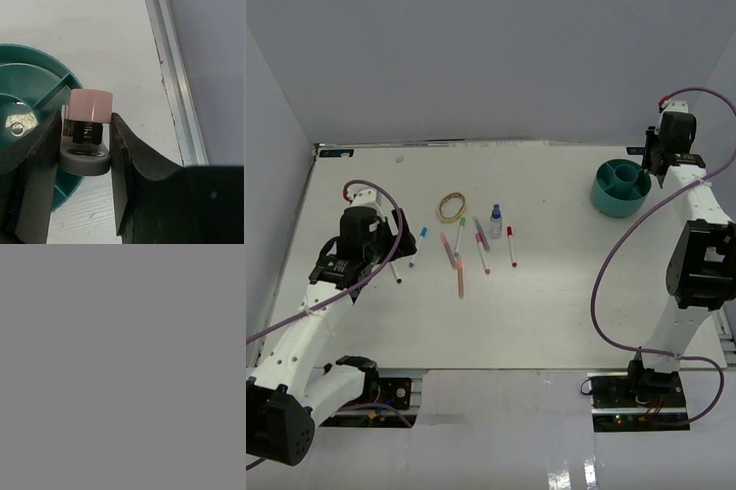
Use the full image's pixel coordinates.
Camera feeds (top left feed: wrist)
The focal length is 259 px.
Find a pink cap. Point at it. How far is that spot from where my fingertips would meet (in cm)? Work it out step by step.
Where the fingertips would meet: at (85, 119), depth ≈ 14.9 cm
Pink cap: at (90, 105), depth ≈ 13.4 cm
Forward = object depth - fingertip depth = 13.4 - 14.9 = -1.5 cm
Right of the fingertips ≈ 0.3 cm
Down from the fingertips ≈ -0.9 cm
Total distance = √(forward² + right² + down²) = √((-1.5)² + 0.3² + (-0.9)²) = 1.8 cm
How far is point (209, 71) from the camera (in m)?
0.336
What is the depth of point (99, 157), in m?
0.125
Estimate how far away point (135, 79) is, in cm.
33.0
